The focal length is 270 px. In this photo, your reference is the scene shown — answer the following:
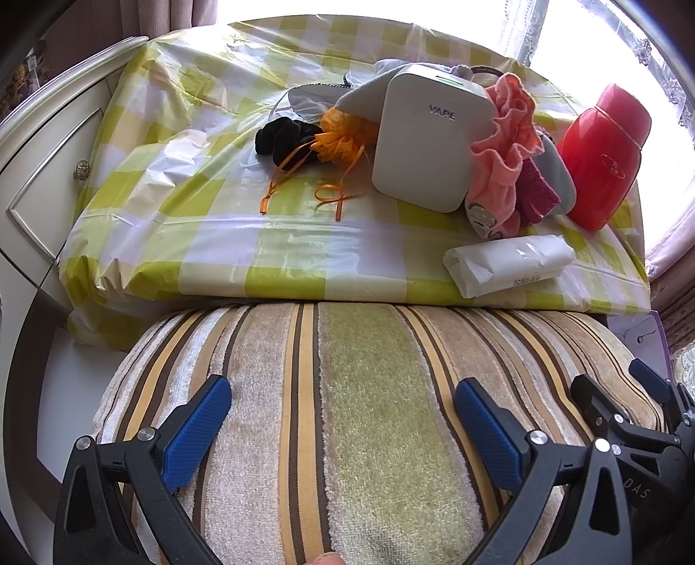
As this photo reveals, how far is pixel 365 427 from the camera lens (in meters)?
0.10

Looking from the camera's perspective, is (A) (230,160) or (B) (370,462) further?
(A) (230,160)

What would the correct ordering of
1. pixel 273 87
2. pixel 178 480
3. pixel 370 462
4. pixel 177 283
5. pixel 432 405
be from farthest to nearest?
1. pixel 273 87
2. pixel 177 283
3. pixel 432 405
4. pixel 370 462
5. pixel 178 480

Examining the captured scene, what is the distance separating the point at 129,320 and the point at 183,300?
0.289 feet

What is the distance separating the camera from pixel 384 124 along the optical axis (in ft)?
0.52

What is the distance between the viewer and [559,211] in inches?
8.96

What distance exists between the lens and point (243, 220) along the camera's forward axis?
188 millimetres

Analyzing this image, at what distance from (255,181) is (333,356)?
172 millimetres

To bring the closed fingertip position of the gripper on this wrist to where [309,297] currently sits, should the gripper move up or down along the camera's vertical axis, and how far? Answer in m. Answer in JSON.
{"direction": "up", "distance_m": 0.036}

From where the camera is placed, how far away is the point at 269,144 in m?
0.21

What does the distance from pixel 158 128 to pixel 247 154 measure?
0.17m

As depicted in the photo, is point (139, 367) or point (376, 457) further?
point (139, 367)

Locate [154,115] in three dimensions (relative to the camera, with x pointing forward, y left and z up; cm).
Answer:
(23.1, 25.7, 25.2)

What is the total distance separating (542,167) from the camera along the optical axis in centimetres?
19.7

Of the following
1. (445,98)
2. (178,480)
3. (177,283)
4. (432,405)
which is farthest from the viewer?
(177,283)

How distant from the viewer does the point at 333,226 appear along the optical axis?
193 mm

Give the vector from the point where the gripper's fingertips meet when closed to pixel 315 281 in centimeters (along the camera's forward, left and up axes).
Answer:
(3.8, 1.7, 4.6)

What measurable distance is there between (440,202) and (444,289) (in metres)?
0.08

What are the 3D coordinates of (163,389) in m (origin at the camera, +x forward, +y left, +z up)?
(0.103, 0.087, -0.043)

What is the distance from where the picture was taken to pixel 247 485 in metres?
0.07

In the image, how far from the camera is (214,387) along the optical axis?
0.304ft

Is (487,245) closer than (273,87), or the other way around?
(487,245)

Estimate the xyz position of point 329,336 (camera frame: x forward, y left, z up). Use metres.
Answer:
(0.139, 0.007, -0.019)

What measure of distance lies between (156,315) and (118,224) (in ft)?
0.31

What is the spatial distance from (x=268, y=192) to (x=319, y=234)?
0.06 metres

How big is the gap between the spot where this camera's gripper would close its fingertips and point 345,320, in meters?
0.03

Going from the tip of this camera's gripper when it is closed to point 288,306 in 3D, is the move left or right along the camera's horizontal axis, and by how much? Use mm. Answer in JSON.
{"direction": "left", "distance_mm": 33}
